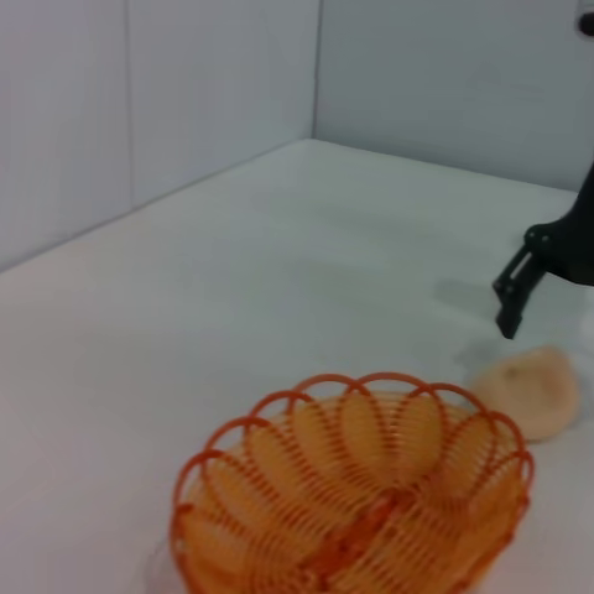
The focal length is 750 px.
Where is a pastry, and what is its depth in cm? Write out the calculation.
Position in the image: (531, 390)
Endpoints: (503, 358), (570, 425)
Size in the image = √((570 − 503)² + (425 − 358)²) = 95 px
Physical size ≈ 5.4 cm
Distance = focal length × physical size ÷ size in the image = 750 × 5.4 ÷ 95 = 42.6 cm
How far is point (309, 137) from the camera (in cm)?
101.8
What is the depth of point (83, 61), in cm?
57.3
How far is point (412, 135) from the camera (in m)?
0.973
